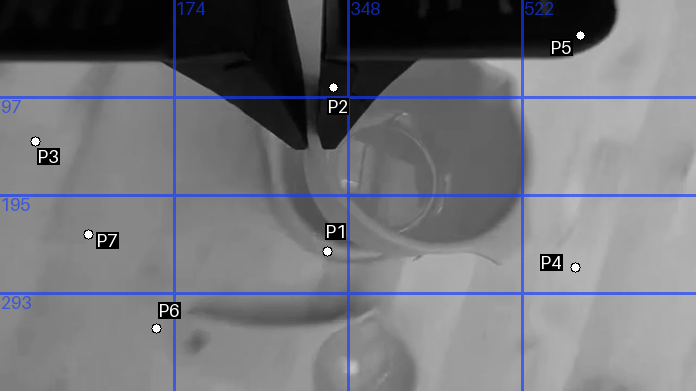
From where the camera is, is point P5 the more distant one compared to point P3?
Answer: no
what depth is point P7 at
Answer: approx. 7.2in
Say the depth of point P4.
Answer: approx. 9.4in
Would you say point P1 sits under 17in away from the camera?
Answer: yes
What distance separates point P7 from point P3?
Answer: approx. 2.1in
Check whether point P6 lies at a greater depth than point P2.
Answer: yes
